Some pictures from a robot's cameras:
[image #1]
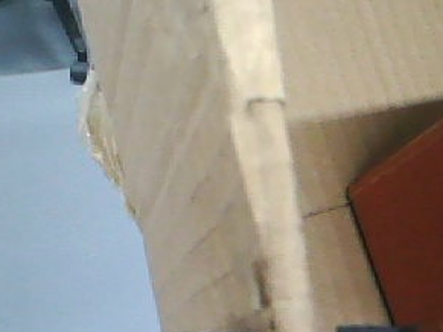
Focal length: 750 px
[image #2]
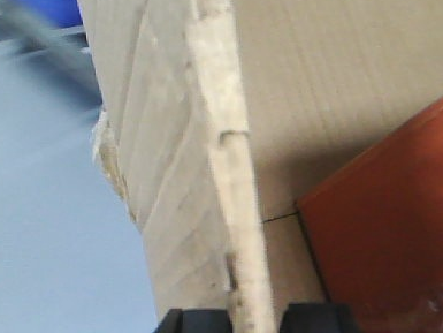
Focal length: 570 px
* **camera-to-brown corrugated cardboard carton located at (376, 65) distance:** 343 mm
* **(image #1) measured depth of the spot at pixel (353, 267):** 294 mm
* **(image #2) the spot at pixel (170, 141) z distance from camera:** 122 mm
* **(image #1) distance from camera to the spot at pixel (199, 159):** 122 mm
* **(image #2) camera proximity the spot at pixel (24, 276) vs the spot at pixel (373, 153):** the spot at pixel (373, 153)
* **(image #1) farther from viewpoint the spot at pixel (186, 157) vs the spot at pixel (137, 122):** the spot at pixel (137, 122)
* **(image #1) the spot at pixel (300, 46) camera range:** 316 mm
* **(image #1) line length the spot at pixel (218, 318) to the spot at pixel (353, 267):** 176 mm
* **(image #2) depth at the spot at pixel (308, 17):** 341 mm
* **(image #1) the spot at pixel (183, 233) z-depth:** 154 mm
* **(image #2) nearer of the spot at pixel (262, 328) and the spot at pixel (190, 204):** the spot at pixel (262, 328)
